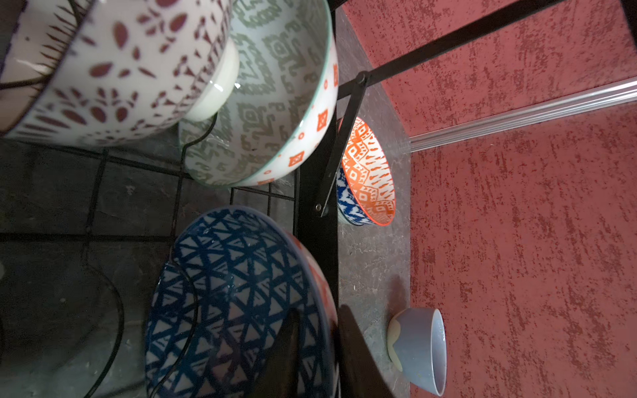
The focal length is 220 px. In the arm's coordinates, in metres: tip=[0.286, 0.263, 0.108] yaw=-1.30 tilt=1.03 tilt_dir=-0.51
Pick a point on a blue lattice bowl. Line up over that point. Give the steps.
Blue lattice bowl: at (248, 268)
Going straight down, the gripper lands at: (218, 293)
Gap right in the picture ≈ 0.008 m
Gap up in the picture ≈ 0.015 m
Picture right, in the arm's axes = (cos(yaw), sin(yaw)) = (cos(-1.30), sin(-1.30)) = (0.267, -0.964)
Picture up, in the arm's axes = (-sin(yaw), cos(yaw)) = (0.964, 0.267)
Move = gap right * picture right + gap up * picture up = 0.008 * (0.267, -0.964) + 0.015 * (0.964, 0.267) = (0.017, -0.004) m
New position = tip + move = (0.286, 0.263) + (0.017, -0.004) = (0.303, 0.259) m
Length of the move = sqrt(0.017^2 + (-0.004)^2) = 0.017 m
Lined up before the move (within 0.02 m)? 0.017 < 0.02, so yes
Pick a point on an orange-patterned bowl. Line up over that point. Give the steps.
Orange-patterned bowl: at (363, 178)
Going straight down, the gripper lands at: (218, 293)
Gap right in the picture ≈ 0.182 m
Gap up in the picture ≈ 0.104 m
Picture right, in the arm's axes = (cos(yaw), sin(yaw)) = (cos(-1.30), sin(-1.30)) = (0.267, -0.964)
Picture up, in the arm's axes = (-sin(yaw), cos(yaw)) = (0.964, 0.267)
Move = gap right * picture right + gap up * picture up = 0.182 * (0.267, -0.964) + 0.104 * (0.964, 0.267) = (0.149, -0.148) m
New position = tip + move = (0.286, 0.263) + (0.149, -0.148) = (0.435, 0.115) m
Length of the move = sqrt(0.149^2 + (-0.148)^2) = 0.210 m
Lined up before the move (within 0.02 m)? 0.210 >= 0.02, so no
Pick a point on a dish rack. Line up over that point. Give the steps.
Dish rack: at (315, 224)
Going straight down, the gripper lands at: (218, 293)
Gap right in the picture ≈ 0.074 m
Gap up in the picture ≈ 0.044 m
Picture right, in the arm's axes = (cos(yaw), sin(yaw)) = (cos(-1.30), sin(-1.30)) = (0.267, -0.964)
Picture up, in the arm's axes = (-sin(yaw), cos(yaw)) = (0.964, 0.267)
Move = gap right * picture right + gap up * picture up = 0.074 * (0.267, -0.964) + 0.044 * (0.964, 0.267) = (0.062, -0.060) m
New position = tip + move = (0.286, 0.263) + (0.062, -0.060) = (0.348, 0.203) m
Length of the move = sqrt(0.062^2 + (-0.060)^2) = 0.086 m
Lined up before the move (within 0.02 m)? 0.086 >= 0.02, so no
